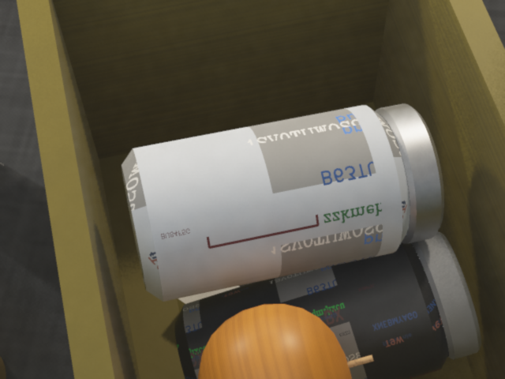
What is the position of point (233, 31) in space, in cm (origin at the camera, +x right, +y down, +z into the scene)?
(-1.0, -8.3, 51.7)

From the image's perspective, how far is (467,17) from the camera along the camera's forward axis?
1.399 feet

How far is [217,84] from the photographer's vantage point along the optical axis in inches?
21.80

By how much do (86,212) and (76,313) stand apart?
4.5cm

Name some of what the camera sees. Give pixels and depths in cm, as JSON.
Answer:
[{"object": "jar", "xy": [282, 198], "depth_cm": 38.9}]

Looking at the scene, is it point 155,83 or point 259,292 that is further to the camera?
point 155,83

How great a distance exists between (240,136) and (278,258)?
5.3cm

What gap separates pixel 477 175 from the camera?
444mm

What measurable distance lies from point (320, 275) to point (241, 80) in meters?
0.161

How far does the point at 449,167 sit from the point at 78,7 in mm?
197

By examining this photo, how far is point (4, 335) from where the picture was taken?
1.765ft

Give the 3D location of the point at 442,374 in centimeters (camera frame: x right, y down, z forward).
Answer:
(10.1, 9.8, 52.0)

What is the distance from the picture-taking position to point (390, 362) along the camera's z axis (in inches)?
16.66

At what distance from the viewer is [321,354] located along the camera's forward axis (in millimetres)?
366

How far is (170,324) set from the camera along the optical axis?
21.12 inches

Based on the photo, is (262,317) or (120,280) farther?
(120,280)

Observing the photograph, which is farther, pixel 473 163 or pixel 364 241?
pixel 473 163

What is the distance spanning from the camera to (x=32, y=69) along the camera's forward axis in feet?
1.366
